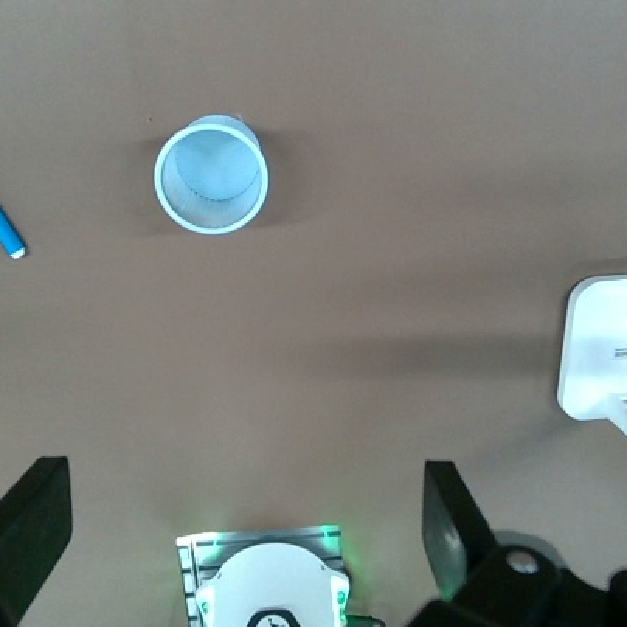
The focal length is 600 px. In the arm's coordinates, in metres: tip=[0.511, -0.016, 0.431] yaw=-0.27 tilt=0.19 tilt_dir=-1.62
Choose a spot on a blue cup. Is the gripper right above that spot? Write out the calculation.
Blue cup: at (211, 176)
Going straight down, the gripper lands at: (258, 203)
Offset right in the image: about -0.043 m
Offset up in the image: about 0.010 m
Image right, in the arm's axes = (cos(yaw), sin(yaw)) = (cos(-0.27), sin(-0.27)) = (0.964, -0.267)
Image up, in the arm's axes = (-sin(yaw), cos(yaw)) = (0.267, 0.964)
Move = offset right * image right + offset up * image up = -0.043 * (0.964, -0.267) + 0.010 * (0.267, 0.964) = (-0.039, 0.021) m
Goal = tip + move = (0.511, -0.016) + (-0.039, 0.021) = (0.472, 0.005) m
Length of the move = sqrt((-0.039)^2 + 0.021^2) = 0.044 m
Lined up (within 0.02 m)? 0.044 >= 0.02, so no
